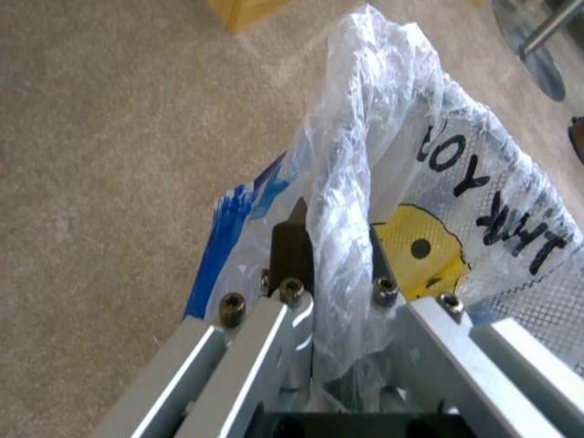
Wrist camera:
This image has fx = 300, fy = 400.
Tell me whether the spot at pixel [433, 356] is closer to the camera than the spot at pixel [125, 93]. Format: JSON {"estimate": true}
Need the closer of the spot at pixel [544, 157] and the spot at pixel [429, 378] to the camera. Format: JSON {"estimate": "spot at pixel [429, 378]"}
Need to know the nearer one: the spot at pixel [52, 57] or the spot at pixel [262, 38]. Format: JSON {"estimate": "spot at pixel [52, 57]"}
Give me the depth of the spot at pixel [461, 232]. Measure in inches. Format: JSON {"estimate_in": 8.7}
